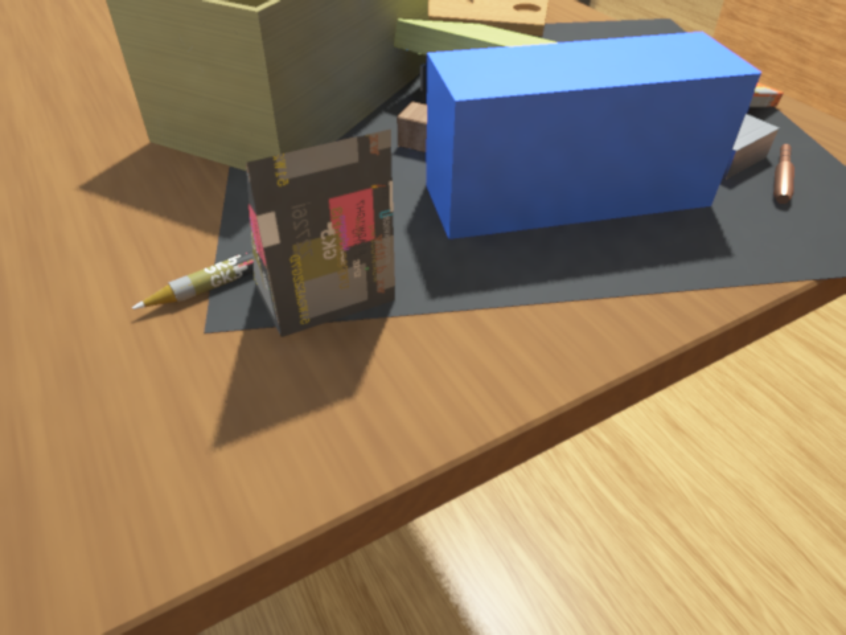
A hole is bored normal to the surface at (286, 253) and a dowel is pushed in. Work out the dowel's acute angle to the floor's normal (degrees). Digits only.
90

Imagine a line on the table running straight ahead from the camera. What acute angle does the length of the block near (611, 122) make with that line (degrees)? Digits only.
77

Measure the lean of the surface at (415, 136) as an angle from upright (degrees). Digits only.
0

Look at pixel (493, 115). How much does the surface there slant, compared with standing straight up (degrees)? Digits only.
0

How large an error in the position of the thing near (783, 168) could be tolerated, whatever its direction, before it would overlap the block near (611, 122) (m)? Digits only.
0.04

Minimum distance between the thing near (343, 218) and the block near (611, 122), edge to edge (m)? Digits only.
0.05

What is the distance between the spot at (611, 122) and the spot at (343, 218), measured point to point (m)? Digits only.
0.15

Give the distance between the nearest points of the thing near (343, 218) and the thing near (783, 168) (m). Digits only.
0.24

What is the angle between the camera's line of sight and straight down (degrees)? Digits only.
47

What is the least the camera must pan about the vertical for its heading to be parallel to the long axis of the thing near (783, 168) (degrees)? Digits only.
23

